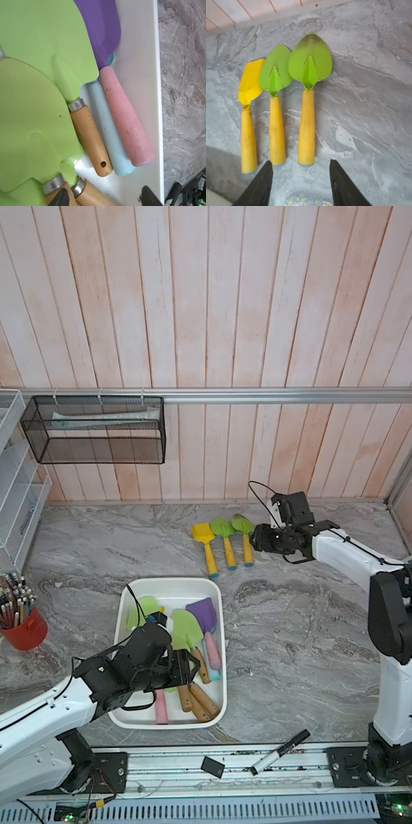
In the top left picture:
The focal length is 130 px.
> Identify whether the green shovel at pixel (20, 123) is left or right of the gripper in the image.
Left
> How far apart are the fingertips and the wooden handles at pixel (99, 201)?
2.6 inches
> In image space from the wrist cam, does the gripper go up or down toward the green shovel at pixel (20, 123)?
Up
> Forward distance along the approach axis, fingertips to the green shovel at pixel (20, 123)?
1.3 inches
